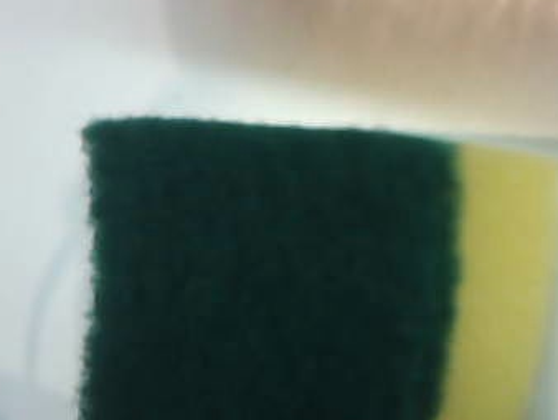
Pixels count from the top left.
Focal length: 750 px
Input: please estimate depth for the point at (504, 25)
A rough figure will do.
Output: Close to 0.11 m.
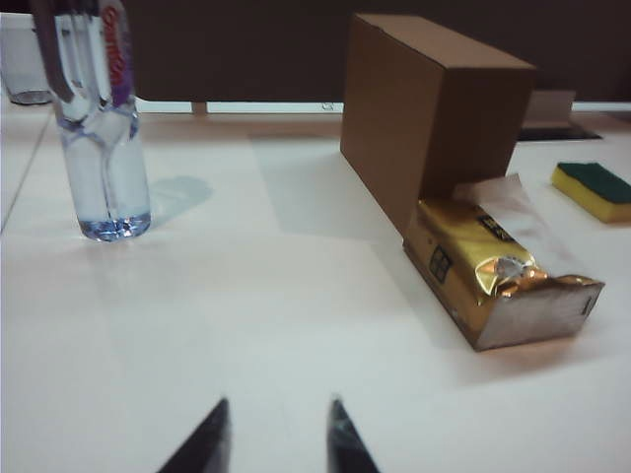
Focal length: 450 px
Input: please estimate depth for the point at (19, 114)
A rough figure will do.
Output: Close to 0.61 m.
